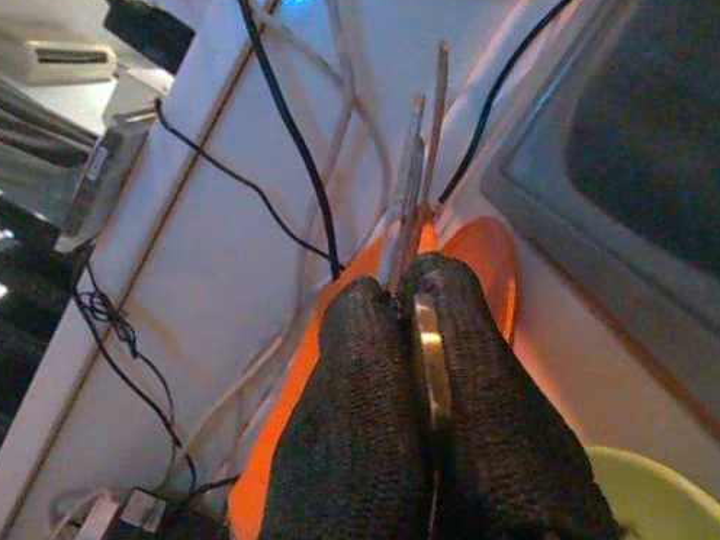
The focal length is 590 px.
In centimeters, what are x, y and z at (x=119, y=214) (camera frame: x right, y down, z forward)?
(-20.0, -4.6, 48.2)

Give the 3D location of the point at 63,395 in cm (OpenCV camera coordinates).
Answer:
(-28.2, 11.9, 54.9)

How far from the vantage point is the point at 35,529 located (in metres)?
0.629

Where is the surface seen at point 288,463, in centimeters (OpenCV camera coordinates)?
(-0.8, 2.2, 6.6)

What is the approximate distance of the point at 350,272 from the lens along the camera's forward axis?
15.15 inches

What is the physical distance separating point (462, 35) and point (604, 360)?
32.1cm

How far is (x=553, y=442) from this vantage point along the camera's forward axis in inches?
2.50

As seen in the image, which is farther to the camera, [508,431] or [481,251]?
[481,251]

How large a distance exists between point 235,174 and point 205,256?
0.263 feet

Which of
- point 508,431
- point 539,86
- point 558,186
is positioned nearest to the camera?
point 508,431

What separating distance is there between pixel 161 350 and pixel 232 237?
0.136 m

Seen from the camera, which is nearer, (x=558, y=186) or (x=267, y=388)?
(x=558, y=186)

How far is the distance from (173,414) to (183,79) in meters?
0.322

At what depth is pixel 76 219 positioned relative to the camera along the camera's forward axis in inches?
17.47

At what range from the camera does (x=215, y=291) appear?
1.719 feet

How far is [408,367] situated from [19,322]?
63.4 cm

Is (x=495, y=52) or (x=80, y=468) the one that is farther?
(x=80, y=468)

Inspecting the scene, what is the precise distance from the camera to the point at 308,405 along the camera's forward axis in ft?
0.233

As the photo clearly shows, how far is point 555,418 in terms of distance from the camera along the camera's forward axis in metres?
0.067

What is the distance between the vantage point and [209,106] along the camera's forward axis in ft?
1.484

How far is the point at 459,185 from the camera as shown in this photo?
46.9cm

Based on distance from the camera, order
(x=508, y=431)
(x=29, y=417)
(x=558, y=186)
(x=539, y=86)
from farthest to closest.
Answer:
(x=29, y=417) → (x=539, y=86) → (x=558, y=186) → (x=508, y=431)

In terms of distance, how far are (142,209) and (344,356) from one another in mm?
450
